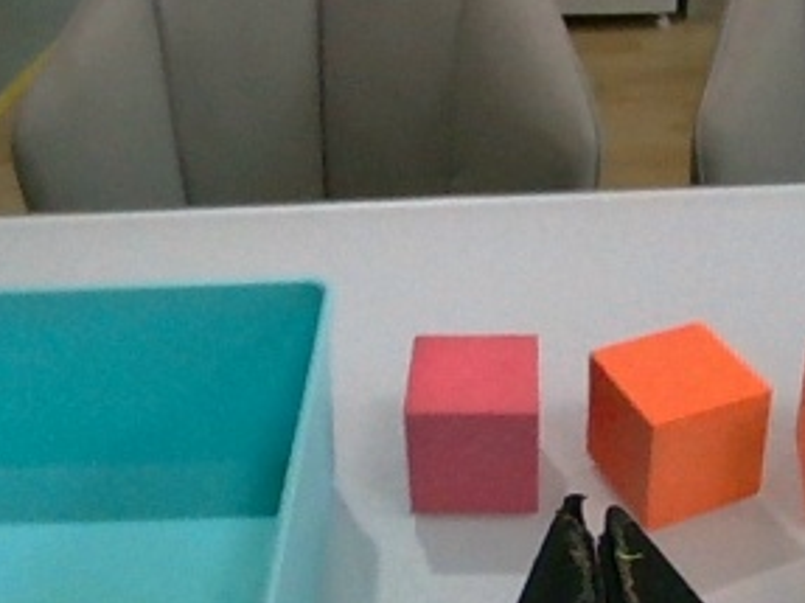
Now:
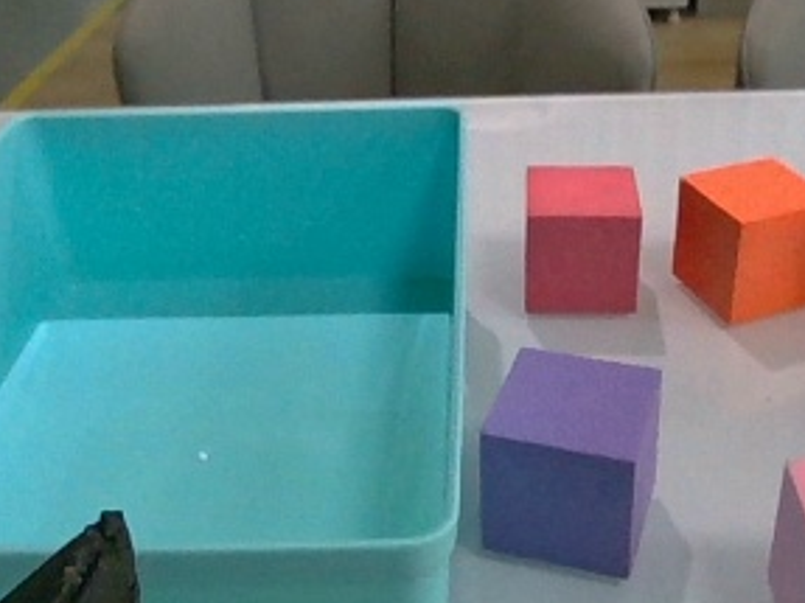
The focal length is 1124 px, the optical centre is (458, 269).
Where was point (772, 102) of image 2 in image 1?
[723, 203]
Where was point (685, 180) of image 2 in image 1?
[594, 356]
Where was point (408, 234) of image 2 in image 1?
[277, 418]
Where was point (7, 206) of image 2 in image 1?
out of view
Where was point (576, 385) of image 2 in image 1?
out of view
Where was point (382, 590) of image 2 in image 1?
out of view
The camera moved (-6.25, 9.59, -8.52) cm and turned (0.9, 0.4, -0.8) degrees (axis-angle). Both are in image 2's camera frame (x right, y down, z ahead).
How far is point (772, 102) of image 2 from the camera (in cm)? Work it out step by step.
In image 1: (723, 203)
Lens distortion: small
With the camera's turn undone = (723, 203) rotated by (-0.9, -0.4, 0.8) degrees = (715, 224)
Disparity in y = 224 - 102 = 122 px
Pixels from centre = 224 - 269 = -45 px
Depth = (focal length * move down - pixels from centre * move ahead) / disparity = (1124 * 9.59 - (-45) * (-8.52)) / 122 = (10779.16 - 383.4) / 122 = 10395.76 / 122 = 85.2 cm
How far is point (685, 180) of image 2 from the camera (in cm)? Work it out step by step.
In image 1: (594, 356)
Lens distortion: small
With the camera's turn undone = (594, 356) rotated by (-0.9, -0.4, 0.8) degrees = (585, 376)
Disparity in y = 376 - 180 = 196 px
Pixels from centre = 376 - 269 = 107 px
Depth = (focal length * move down - pixels from centre * move ahead) / disparity = (1124 * 9.59 - 107 * (-8.52)) / 196 = (10779.16 - (-911.64)) / 196 = 11690.8 / 196 = 59.6 cm
